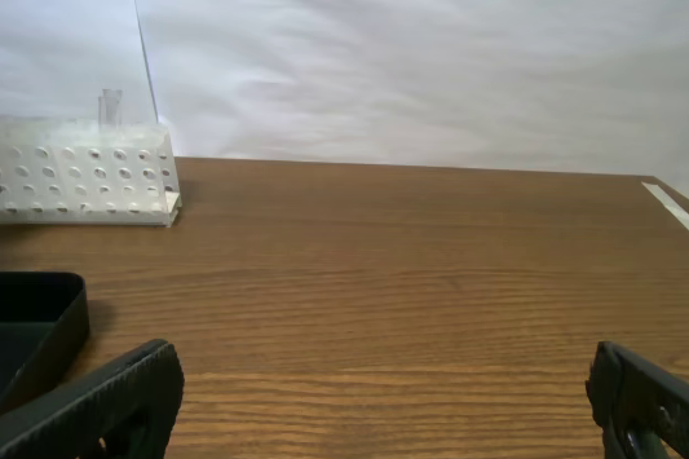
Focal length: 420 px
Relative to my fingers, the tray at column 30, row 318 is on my left.
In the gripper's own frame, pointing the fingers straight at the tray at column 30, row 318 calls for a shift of 27 centimetres to the left and 13 centimetres down.
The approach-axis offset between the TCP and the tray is 17 centimetres.
